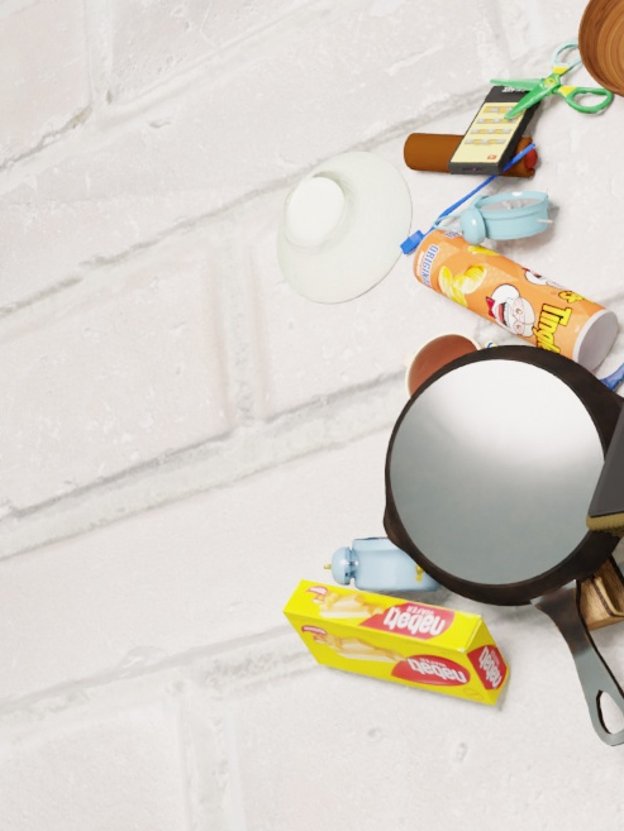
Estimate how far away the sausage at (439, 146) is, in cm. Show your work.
Opposite edges: (403, 152), (538, 158)
True size across the line of sight ≈ 14.0 cm
Size in the image = √((538 - 403)² + (158 - 152)²) = 135 px
Focal length ≈ 1160 px
Depth = focal length × true size / size in the image = 1160 × 14.0 / 135 = 120.3 cm
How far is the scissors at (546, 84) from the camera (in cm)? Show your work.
Opposite edges: (492, 85), (576, 43)
True size across the line of sight ≈ 9.5 cm
Size in the image = √((576 - 492)² + (85 - 43)²) = 94 px
Depth = focal length × true size / size in the image = 1160 × 9.5 / 94 = 117.2 cm
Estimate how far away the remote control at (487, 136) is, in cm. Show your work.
Opposite edges: (522, 89), (471, 175)
True size across the line of sight ≈ 10.0 cm
Size in the image = √((522 - 471)² + (175 - 89)²) = 100 px
Depth = focal length × true size / size in the image = 1160 × 10.0 / 100 = 116.0 cm
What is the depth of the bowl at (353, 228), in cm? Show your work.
Opposite edges: (344, 154), (344, 303)
True size across the line of sight ≈ 16.2 cm
Size in the image = 303 - 154 = 149 px
Depth = focal length × true size / size in the image = 1160 × 16.2 / 149 = 126.1 cm
